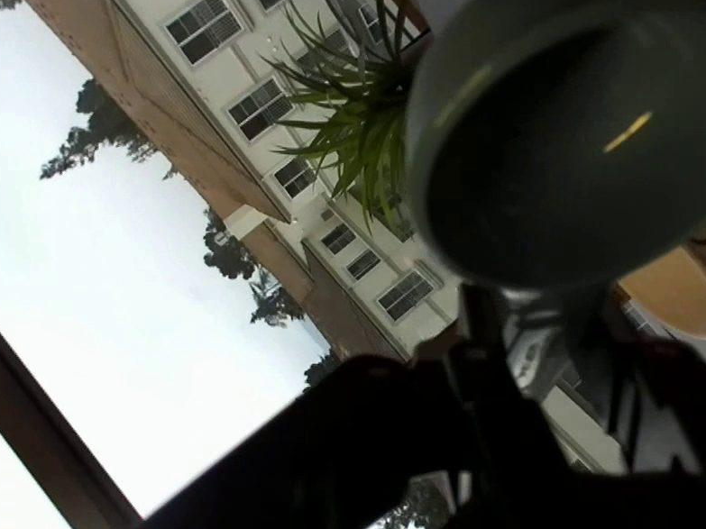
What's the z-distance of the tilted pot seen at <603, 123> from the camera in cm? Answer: I'd estimate 11.7 centimetres.
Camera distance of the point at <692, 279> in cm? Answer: It's 31.4 centimetres away.
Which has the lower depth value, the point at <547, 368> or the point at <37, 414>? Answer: It's the point at <547, 368>.
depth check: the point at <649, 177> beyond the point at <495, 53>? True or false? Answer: True
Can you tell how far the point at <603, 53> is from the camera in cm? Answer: The depth is 10.7 centimetres.
